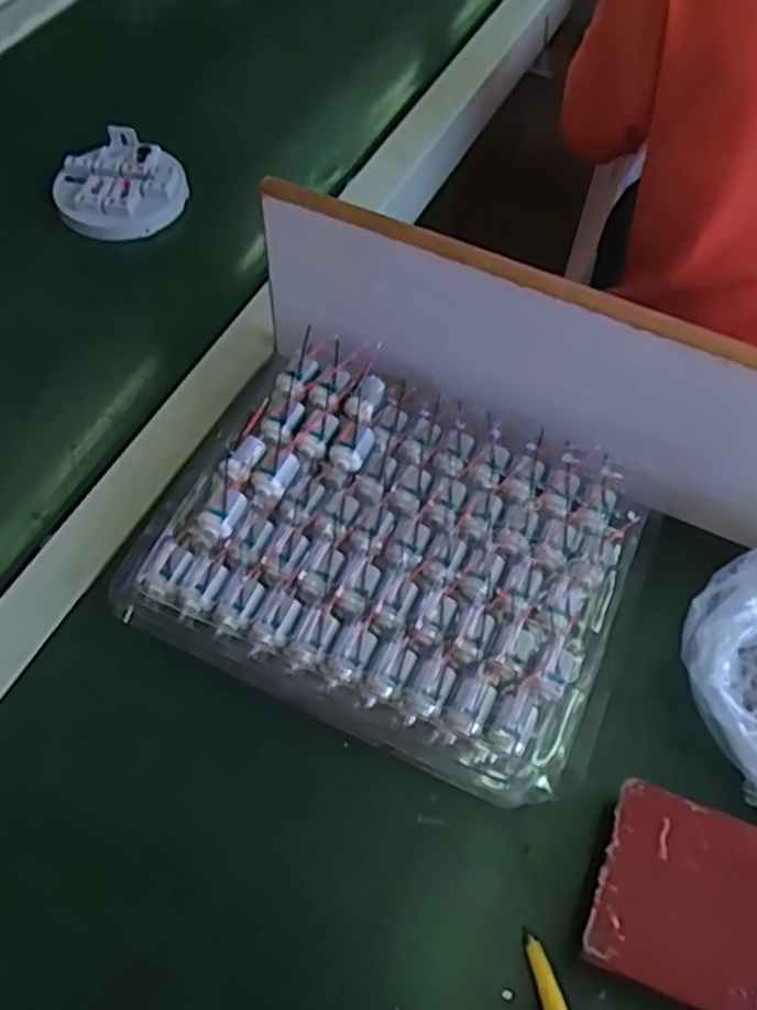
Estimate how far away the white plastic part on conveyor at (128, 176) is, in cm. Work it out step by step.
Edge pixels: (51, 187), (189, 187)
Physical span ≈ 11.4 cm
Span in pixels = 189 − 51 = 138 px
Focal length ≈ 790 px
Distance from the camera = focal length × physical span / span in pixels = 790 × 11.4 / 138 = 65.3 cm
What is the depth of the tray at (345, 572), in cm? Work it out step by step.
Edge pixels: (172, 483), (592, 693)
Physical span ≈ 26.8 cm
Span in pixels = √((592 − 172)² + (693 − 483)²) = 470 px
Distance from the camera = focal length × physical span / span in pixels = 790 × 26.8 / 470 = 45.0 cm
